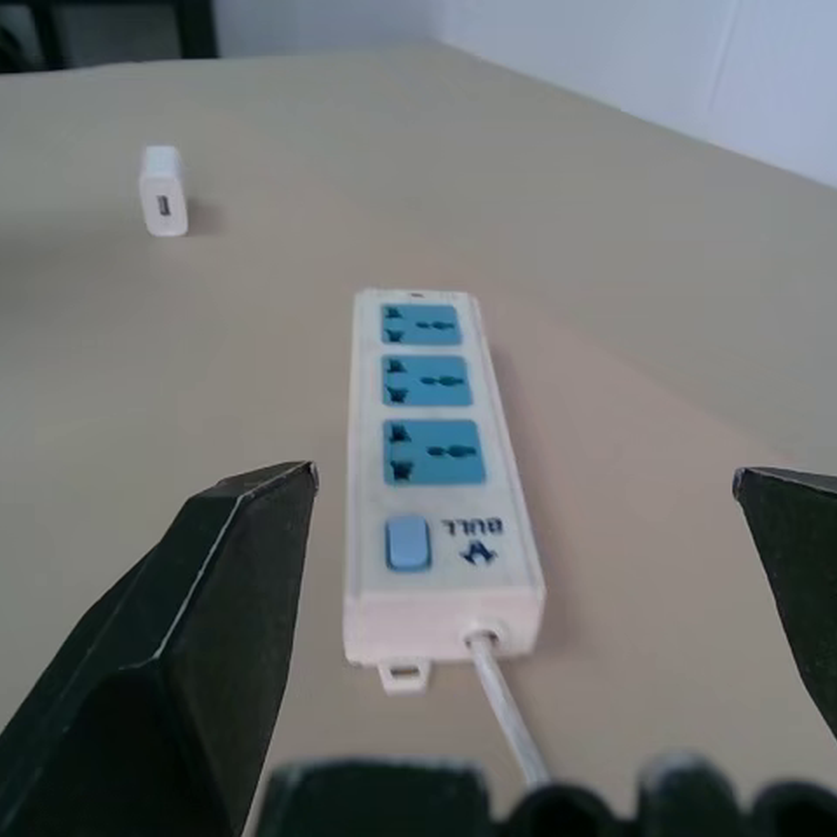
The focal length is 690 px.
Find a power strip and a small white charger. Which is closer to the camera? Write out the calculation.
Power strip: at (433, 464), depth ≈ 22.9 cm
Small white charger: at (161, 190), depth ≈ 39.2 cm
Compare the depths: 22.9 < 39.2
Answer: power strip
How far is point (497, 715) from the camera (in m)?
0.20
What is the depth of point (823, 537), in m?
0.08
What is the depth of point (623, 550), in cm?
26.4
